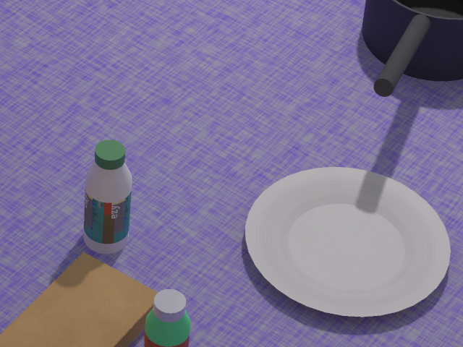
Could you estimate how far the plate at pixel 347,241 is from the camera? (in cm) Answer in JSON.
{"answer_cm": 178}
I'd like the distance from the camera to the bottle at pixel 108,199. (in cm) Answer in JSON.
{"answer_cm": 168}
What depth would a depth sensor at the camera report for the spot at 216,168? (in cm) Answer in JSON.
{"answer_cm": 184}
